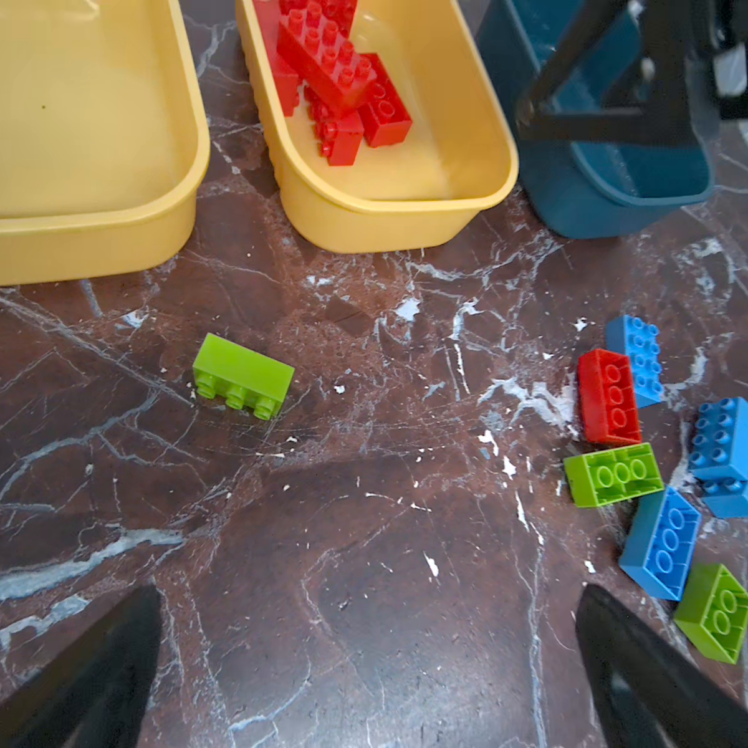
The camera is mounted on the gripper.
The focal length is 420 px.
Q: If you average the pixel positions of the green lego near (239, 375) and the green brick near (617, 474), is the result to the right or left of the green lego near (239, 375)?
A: right
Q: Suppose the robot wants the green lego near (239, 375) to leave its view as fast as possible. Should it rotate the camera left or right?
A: right
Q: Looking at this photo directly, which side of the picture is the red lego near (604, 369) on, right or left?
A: right
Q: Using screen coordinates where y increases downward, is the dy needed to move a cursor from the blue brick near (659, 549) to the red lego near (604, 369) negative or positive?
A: negative
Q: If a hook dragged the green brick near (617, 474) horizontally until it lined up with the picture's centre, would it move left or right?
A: left
